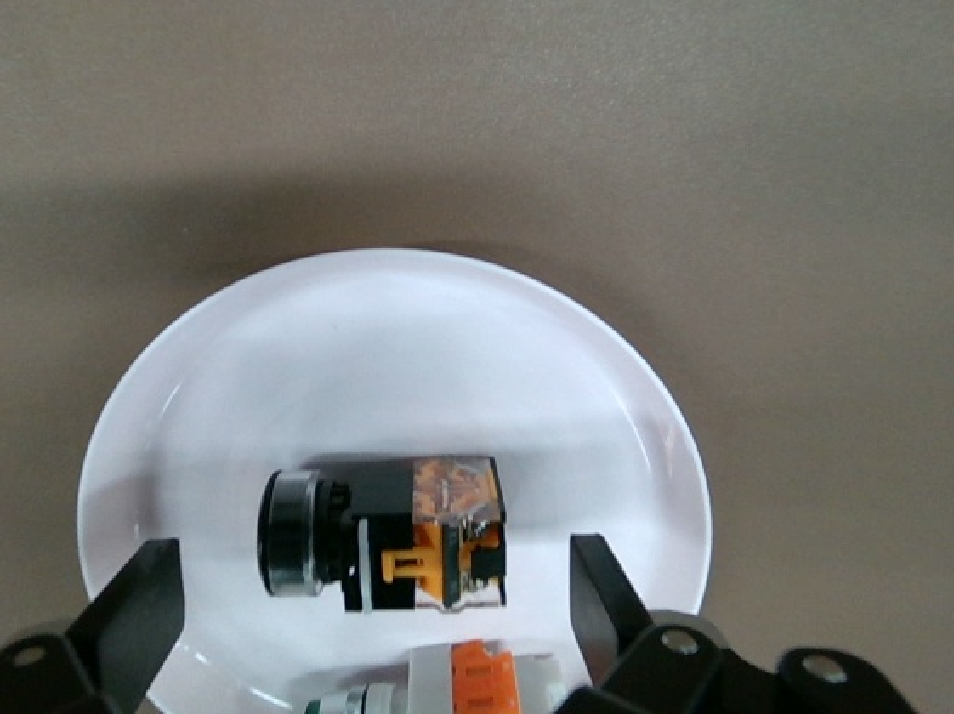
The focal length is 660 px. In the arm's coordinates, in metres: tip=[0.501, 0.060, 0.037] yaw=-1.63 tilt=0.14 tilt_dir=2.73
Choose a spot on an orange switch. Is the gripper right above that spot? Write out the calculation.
Orange switch: pixel (383, 536)
Spot straight below the gripper: (378, 528)
Gap right in the image ~ 0.002 m
Gap up in the image ~ -0.003 m
Image right, in the arm's axes = (cos(yaw), sin(yaw)) = (cos(-1.63), sin(-1.63)) = (-0.059, -0.998)
Image up, in the arm's axes = (-sin(yaw), cos(yaw)) = (0.998, -0.059)
Move = gap right * image right + gap up * image up = 0.002 * (-0.059, -0.998) + (-0.003) * (0.998, -0.059) = (-0.003, -0.002) m
New position = tip + move = (0.501, 0.060) + (-0.003, -0.002) = (0.498, 0.058) m
Length of the move = sqrt((-0.003)**2 + (-0.002)**2) = 0.004 m
Lined up (within 0.02 m)? 0.004 < 0.02, so yes
